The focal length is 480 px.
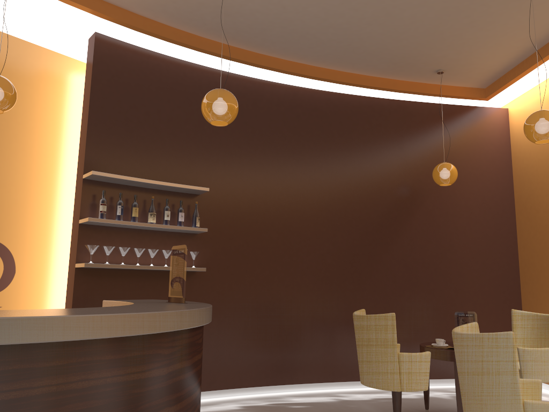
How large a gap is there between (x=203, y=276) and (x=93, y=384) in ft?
10.8

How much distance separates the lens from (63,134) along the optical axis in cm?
534

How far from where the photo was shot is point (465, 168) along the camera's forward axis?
658 cm

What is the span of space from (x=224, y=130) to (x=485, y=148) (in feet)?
12.1

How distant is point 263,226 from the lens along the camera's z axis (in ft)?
18.8

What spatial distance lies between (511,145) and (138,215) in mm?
5168

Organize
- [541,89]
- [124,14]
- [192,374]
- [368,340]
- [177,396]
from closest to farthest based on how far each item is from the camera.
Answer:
[177,396], [192,374], [368,340], [124,14], [541,89]

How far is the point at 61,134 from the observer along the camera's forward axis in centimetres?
533

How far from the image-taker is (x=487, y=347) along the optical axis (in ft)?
8.33

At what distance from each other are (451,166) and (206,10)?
11.0 ft

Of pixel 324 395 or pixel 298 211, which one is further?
pixel 298 211

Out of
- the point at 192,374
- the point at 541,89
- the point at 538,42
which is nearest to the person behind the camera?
the point at 192,374

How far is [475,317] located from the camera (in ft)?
15.4

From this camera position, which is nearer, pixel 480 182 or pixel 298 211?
pixel 298 211

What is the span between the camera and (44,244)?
507 cm

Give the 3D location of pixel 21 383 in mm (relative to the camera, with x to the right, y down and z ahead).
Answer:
(-965, 677, 1812)

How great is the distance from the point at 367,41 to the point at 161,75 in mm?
2372

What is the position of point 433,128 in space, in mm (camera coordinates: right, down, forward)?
(2208, -1076, 6605)

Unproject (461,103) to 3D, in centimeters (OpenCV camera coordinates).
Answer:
(270, -148, 686)

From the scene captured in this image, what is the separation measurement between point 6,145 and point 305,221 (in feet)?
11.2

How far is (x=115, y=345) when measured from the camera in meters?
2.11

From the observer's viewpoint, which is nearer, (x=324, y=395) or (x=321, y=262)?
(x=324, y=395)

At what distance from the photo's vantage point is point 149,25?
503 centimetres
